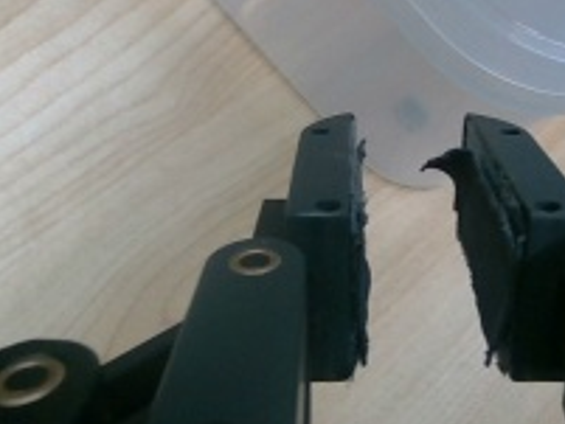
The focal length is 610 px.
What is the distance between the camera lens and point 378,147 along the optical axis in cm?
20.7

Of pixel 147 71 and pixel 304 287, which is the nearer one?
pixel 304 287

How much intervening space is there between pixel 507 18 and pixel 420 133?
0.219ft

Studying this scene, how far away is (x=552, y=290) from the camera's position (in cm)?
7.9

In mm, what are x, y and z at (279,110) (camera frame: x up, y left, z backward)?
(37, 0, -220)

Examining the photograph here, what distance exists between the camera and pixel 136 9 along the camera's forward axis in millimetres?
225

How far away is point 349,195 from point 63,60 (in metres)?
0.163

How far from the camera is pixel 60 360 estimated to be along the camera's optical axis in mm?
67

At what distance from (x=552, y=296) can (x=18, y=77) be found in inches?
7.64

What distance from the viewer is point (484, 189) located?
93mm

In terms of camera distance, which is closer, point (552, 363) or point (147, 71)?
point (552, 363)

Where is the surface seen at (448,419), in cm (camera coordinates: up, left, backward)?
(-7.0, -5.6, -20.3)

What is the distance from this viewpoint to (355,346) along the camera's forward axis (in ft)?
0.295

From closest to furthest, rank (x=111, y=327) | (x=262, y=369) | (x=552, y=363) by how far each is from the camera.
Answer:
(x=262, y=369) → (x=552, y=363) → (x=111, y=327)

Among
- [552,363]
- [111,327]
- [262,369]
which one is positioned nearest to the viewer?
[262,369]

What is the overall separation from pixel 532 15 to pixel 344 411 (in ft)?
0.452

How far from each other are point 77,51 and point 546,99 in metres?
0.163

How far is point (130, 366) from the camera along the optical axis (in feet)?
0.242

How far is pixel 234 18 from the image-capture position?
0.727 ft

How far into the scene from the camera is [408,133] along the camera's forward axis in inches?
7.42

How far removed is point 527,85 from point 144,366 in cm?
9.2

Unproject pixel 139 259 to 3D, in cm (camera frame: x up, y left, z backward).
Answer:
(-1.5, 4.5, -20.7)

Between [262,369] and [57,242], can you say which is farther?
[57,242]
